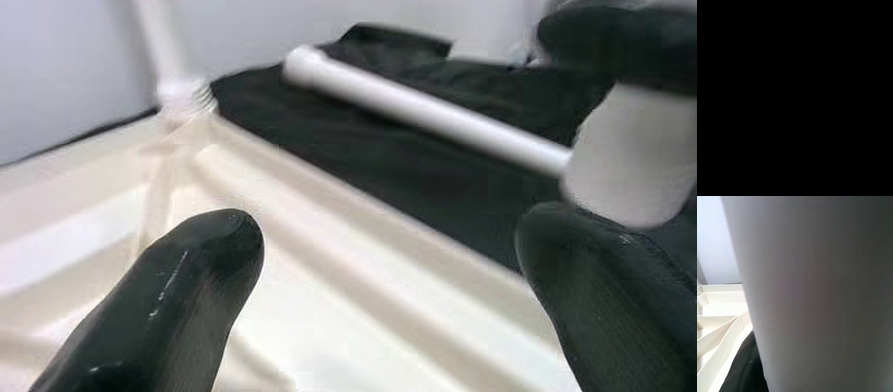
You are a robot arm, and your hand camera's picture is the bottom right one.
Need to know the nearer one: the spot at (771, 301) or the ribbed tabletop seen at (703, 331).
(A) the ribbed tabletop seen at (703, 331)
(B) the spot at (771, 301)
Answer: B
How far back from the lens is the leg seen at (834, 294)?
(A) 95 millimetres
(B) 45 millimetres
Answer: B
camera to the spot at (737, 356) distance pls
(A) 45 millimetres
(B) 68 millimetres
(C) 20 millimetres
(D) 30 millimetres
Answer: B
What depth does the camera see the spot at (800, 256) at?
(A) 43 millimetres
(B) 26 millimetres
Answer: A
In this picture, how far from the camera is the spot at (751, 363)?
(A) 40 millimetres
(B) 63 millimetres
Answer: B
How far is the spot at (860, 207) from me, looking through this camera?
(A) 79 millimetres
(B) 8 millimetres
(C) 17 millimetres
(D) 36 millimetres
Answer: D
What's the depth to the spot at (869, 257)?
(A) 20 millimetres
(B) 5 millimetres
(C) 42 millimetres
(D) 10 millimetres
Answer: C
